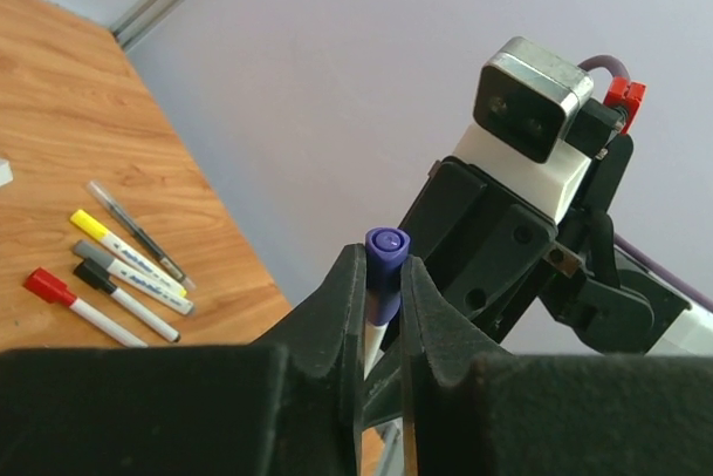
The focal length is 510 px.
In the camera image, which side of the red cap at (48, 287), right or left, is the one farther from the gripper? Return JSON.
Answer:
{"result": "left"}
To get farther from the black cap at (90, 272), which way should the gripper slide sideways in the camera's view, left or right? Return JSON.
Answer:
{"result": "right"}
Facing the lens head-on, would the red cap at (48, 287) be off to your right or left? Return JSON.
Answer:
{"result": "right"}
